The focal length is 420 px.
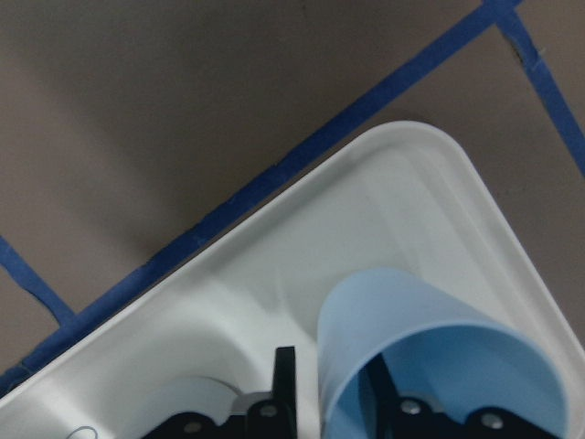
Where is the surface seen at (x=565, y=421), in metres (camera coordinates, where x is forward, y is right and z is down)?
(0.132, 0.085, 0.063)

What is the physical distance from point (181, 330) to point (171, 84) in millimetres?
112

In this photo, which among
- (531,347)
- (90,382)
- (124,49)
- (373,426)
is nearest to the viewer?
(373,426)

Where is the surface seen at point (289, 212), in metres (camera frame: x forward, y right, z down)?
(0.195, -0.003, -0.004)

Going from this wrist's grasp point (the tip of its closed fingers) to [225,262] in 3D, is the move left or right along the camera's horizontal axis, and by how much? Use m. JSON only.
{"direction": "left", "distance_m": 0.045}

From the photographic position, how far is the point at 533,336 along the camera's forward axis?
0.220m

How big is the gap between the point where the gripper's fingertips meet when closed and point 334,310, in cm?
2.9

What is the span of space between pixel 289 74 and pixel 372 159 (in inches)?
2.08

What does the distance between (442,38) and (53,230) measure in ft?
0.635

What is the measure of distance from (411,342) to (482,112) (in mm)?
113

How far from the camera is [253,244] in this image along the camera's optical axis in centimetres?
19.6

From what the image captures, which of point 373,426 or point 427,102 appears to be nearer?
point 373,426

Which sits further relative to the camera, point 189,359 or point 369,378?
point 189,359

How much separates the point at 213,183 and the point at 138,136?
3.8 cm

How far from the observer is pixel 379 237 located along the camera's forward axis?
0.661ft

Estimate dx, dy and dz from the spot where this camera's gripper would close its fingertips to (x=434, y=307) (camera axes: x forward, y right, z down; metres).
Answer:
(0.008, 0.043, -0.023)

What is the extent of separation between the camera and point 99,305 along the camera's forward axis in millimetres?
198

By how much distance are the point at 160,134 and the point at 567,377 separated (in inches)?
9.46

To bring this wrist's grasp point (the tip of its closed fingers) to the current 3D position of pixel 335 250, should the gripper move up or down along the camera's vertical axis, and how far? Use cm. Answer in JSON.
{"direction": "up", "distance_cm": 4.4}

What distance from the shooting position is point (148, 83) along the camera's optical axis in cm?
18.1

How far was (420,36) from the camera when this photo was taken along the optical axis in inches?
7.38

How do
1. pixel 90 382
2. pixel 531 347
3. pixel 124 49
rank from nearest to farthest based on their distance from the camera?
pixel 531 347 < pixel 124 49 < pixel 90 382

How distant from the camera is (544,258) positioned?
0.702ft

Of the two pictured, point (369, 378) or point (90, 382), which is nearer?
point (369, 378)

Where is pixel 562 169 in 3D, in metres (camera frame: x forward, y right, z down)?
(0.206, 0.130, -0.025)

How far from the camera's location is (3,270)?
0.190m

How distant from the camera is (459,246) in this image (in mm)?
206
